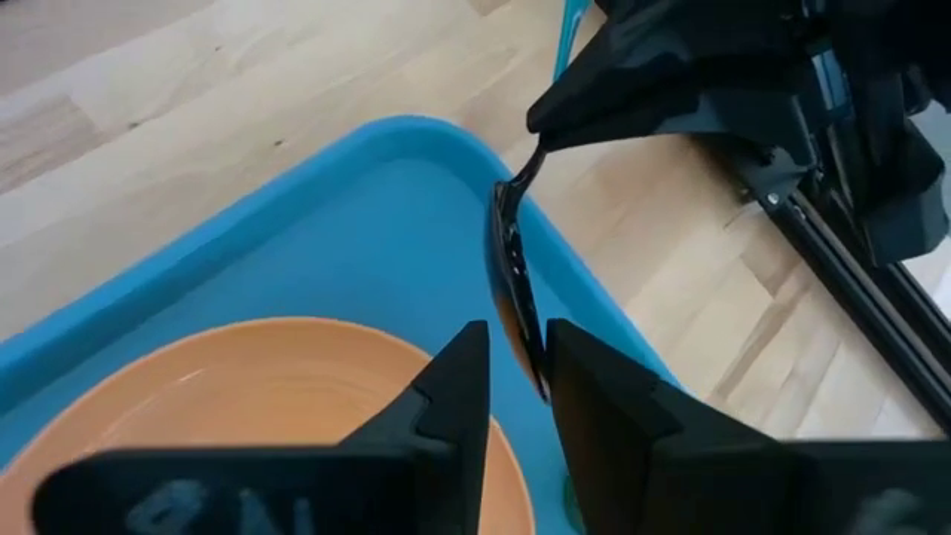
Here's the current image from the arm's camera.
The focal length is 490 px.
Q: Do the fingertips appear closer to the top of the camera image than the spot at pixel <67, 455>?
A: Yes
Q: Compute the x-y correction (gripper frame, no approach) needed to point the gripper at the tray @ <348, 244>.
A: Left by 8.7 centimetres, down by 3.5 centimetres
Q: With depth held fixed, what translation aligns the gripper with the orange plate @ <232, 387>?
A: Left by 13.2 centimetres, down by 8.5 centimetres
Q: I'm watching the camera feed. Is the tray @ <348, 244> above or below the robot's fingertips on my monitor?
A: Above
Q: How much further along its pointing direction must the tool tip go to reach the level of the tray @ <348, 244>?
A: 18.6 centimetres
